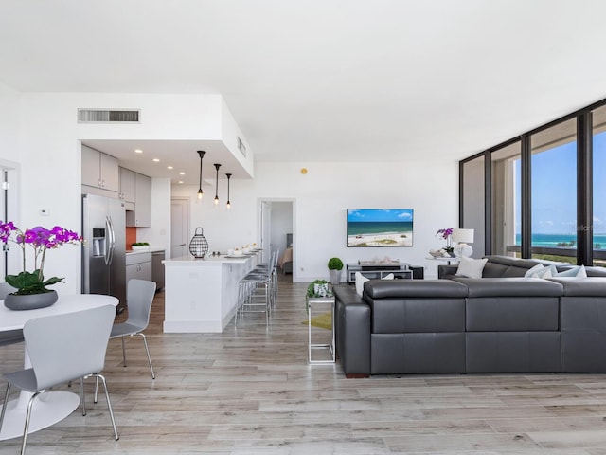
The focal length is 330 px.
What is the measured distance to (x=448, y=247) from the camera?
642cm

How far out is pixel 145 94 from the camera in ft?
12.5

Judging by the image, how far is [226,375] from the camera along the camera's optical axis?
9.42 feet

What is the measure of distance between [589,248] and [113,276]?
645cm

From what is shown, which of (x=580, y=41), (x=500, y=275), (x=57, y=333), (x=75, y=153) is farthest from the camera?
(x=500, y=275)

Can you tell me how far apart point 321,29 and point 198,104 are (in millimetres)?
1855

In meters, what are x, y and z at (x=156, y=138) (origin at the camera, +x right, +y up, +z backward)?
(-1.71, 1.04, -3.85)

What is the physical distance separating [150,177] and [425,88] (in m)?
5.41

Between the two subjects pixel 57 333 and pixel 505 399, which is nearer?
pixel 57 333

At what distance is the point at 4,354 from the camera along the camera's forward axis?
338 cm

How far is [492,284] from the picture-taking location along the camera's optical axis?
111 inches

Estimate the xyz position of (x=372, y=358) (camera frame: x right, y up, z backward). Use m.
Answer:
(0.58, -1.10, -2.76)

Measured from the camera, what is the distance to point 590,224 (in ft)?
13.9

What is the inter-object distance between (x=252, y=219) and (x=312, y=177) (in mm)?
1749

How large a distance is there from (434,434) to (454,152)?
6.14 m

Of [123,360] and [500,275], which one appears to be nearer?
[123,360]

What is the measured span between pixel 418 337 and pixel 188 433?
186cm

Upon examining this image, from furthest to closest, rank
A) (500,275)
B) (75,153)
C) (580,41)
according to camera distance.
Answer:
(500,275) > (75,153) > (580,41)

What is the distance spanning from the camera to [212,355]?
10.9 ft

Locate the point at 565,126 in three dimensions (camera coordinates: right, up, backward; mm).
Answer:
(3829, 1469, -4793)

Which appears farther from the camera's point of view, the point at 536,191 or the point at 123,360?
the point at 536,191

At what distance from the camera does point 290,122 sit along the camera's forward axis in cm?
491

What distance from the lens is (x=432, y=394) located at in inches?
99.1
